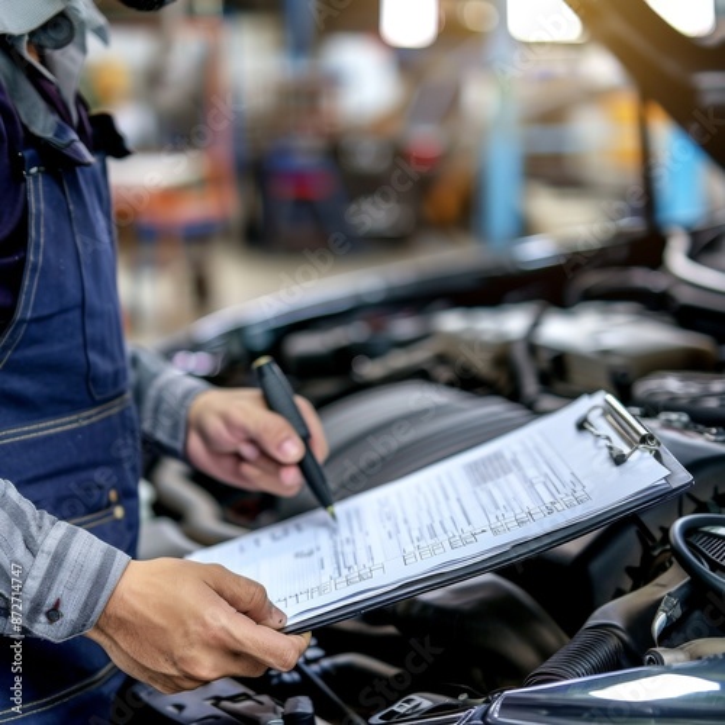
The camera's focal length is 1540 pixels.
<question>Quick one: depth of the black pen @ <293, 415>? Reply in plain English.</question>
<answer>107.0 cm, roughly.</answer>
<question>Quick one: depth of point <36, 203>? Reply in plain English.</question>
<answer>95.6 cm, roughly.</answer>
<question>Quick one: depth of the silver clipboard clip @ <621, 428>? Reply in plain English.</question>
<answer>91.7 cm, roughly.</answer>
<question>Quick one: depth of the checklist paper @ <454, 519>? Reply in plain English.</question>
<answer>91.6 cm, roughly.</answer>
